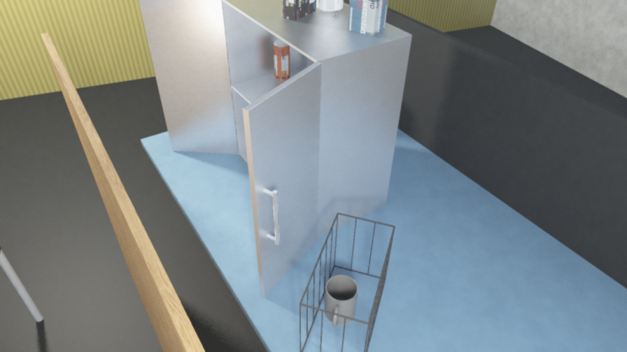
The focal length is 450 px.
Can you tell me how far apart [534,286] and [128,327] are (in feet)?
5.057

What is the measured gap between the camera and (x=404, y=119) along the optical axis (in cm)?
181.7

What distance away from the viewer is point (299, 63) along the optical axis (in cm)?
163.4

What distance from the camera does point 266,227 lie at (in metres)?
1.074

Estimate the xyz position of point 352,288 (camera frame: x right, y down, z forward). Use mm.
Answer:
(99, 288, 1162)

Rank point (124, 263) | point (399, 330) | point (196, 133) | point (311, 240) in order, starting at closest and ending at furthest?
point (399, 330), point (311, 240), point (196, 133), point (124, 263)

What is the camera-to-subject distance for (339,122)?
45.85 inches

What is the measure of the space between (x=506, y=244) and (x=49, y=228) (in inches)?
84.17

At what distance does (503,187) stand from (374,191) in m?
0.443

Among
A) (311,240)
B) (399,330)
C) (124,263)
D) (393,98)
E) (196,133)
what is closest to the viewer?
(399,330)

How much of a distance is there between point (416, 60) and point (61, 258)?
1.840m

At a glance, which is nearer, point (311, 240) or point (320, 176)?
point (320, 176)

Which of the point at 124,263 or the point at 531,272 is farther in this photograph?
the point at 124,263

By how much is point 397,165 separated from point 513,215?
1.417ft

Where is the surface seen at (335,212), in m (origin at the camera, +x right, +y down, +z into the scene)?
(0.067, 0.111, 1.370)

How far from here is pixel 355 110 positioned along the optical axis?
3.853 feet

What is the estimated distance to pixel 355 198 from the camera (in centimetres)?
138.9

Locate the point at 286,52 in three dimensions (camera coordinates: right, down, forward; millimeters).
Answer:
(-88, -405, 1480)

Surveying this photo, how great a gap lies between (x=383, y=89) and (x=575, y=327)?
2.566 ft

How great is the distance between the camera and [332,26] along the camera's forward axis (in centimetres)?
118.4

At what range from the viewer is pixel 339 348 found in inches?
43.36

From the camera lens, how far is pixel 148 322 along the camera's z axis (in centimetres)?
189.2
